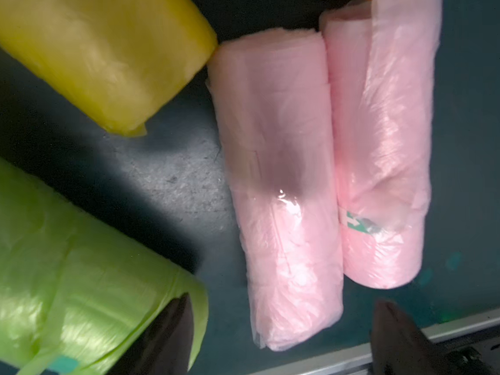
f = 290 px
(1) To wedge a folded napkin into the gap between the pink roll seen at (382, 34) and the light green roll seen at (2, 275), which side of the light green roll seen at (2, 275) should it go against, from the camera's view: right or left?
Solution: Right
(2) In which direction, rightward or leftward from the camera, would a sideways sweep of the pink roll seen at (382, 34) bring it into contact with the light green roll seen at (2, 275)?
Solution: Leftward
